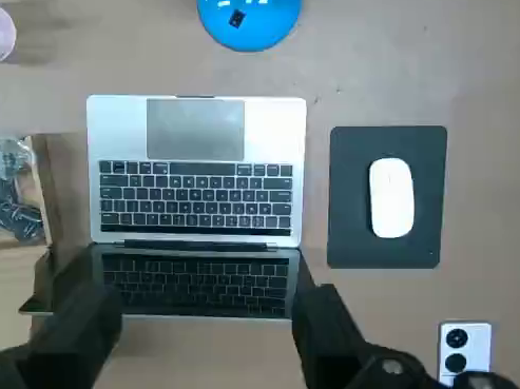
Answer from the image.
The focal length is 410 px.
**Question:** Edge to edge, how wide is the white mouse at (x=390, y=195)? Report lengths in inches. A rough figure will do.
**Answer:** About 2 in across.

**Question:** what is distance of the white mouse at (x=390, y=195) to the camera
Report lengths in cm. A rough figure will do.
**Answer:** 56 cm.

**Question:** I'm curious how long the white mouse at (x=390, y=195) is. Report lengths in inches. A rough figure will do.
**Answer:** It's about 4 in long.

